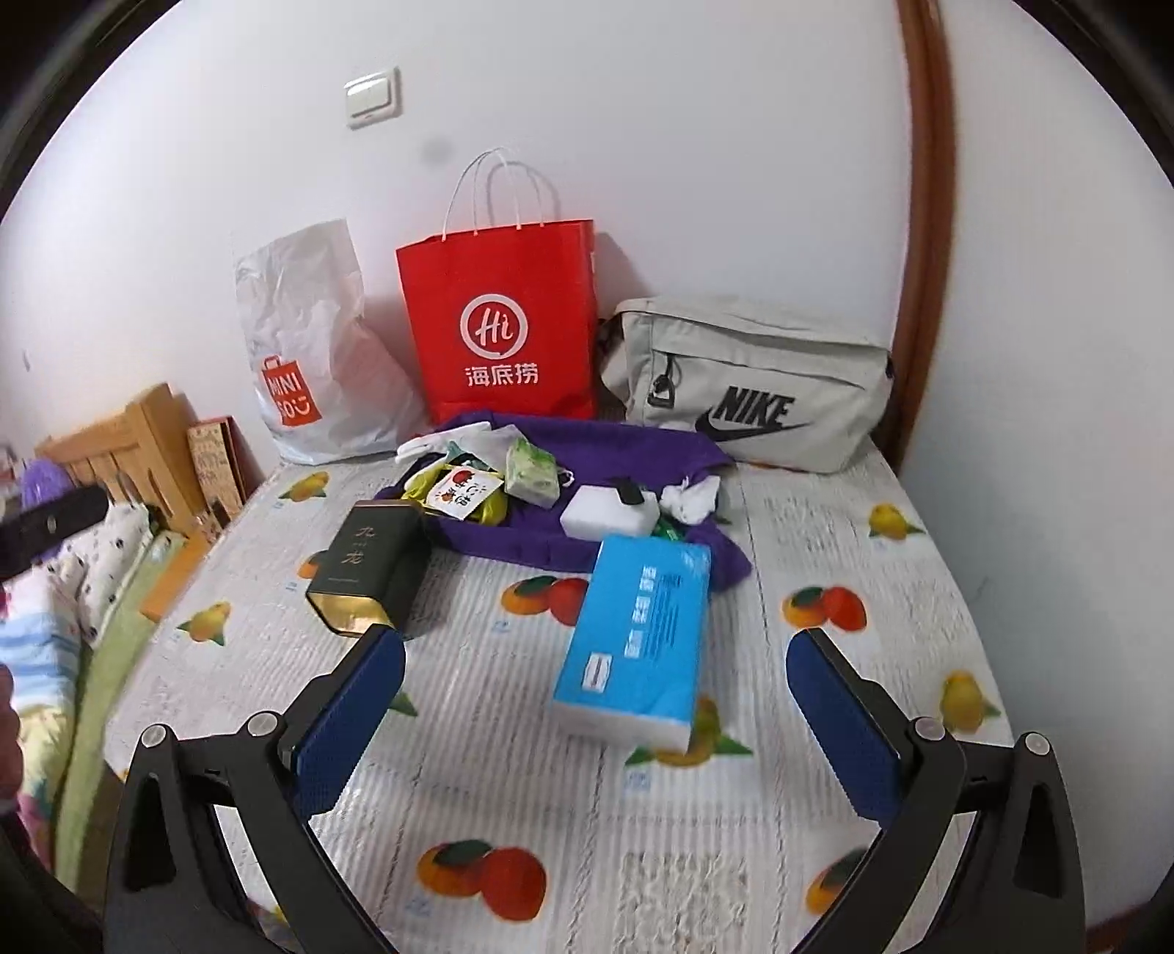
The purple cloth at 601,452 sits 555 millimeters from the camera.
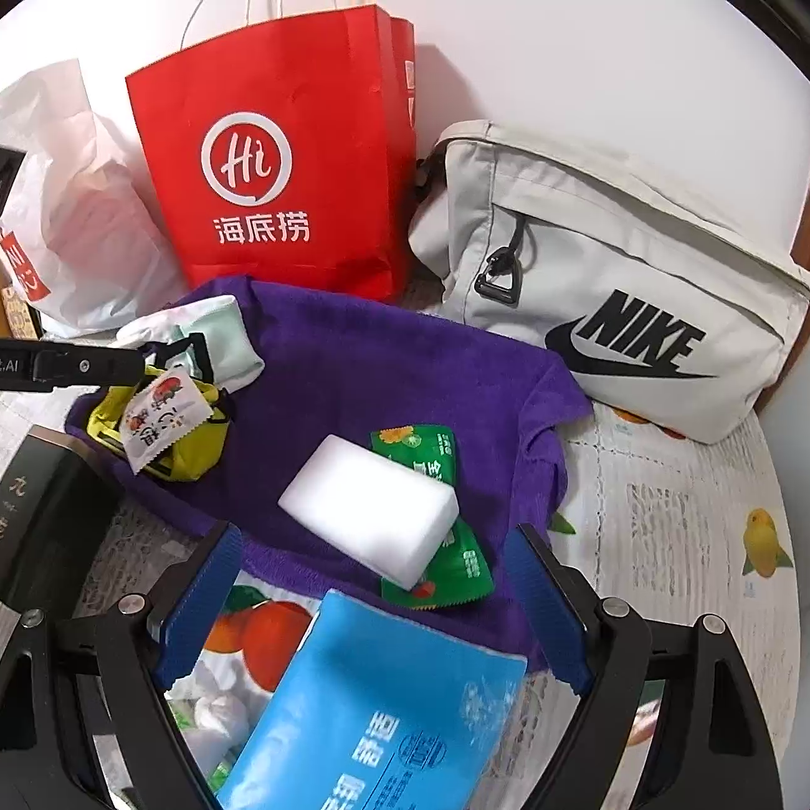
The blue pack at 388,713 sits 109 millimeters from the camera.
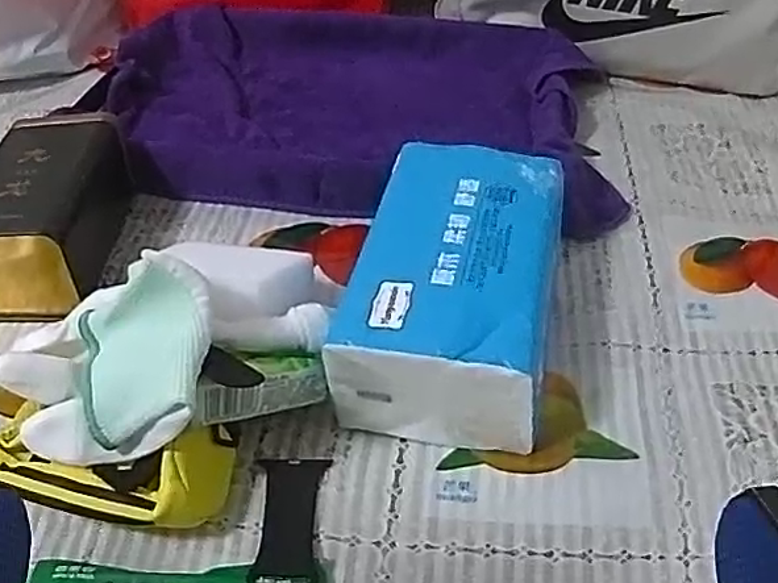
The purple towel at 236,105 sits 577 millimeters from the camera.
